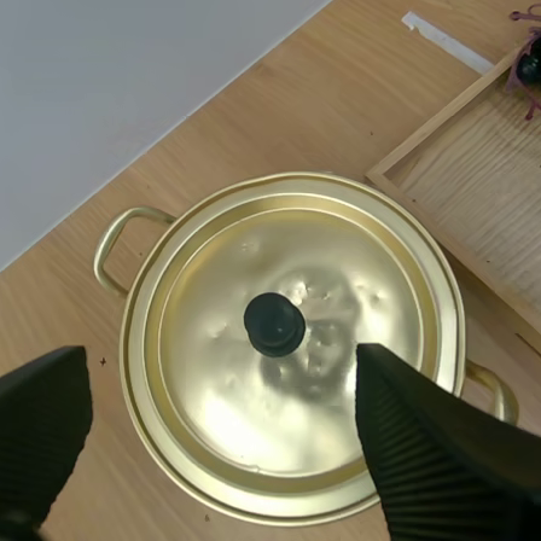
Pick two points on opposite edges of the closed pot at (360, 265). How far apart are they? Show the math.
True span: about 17.4 cm
Opposite edges: (178, 486), (396, 204)
Span in the image = sqrt((396 - 178)^2 + (486 - 204)^2) = 356 px
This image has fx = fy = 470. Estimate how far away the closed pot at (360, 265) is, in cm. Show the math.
Distance from the camera = focal length * true span / span in the image = 470 * 17.4 / 356 = 23.0 cm
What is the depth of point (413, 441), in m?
0.08
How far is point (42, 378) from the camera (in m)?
0.10
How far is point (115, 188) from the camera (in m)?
0.38
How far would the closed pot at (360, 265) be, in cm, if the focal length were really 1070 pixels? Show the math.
Distance from the camera = focal length * true span / span in the image = 1070 * 17.4 / 356 = 52.3 cm
